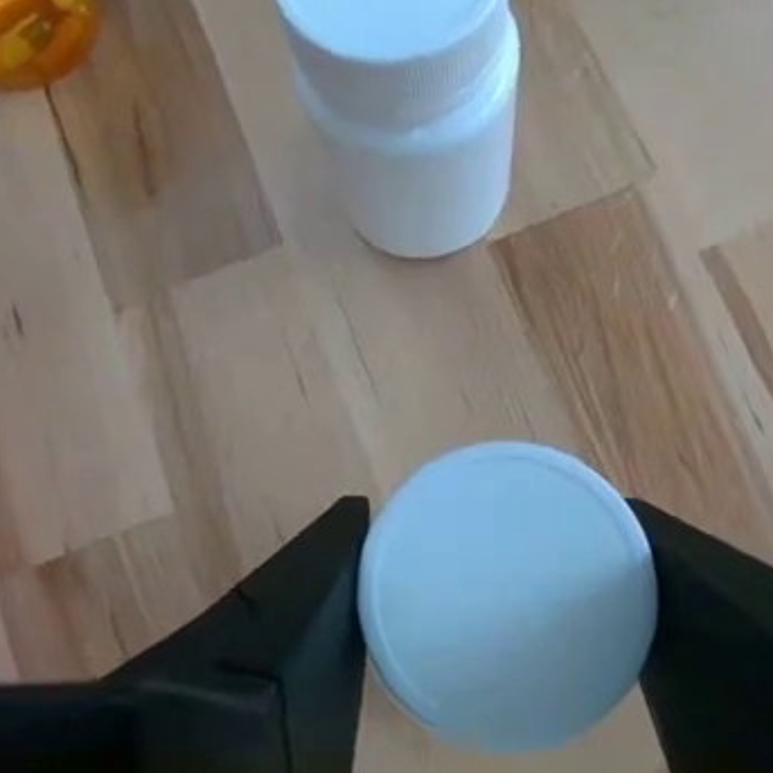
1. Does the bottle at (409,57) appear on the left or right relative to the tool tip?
left
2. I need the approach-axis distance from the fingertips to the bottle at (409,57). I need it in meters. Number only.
0.017
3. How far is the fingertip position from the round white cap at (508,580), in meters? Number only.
0.025
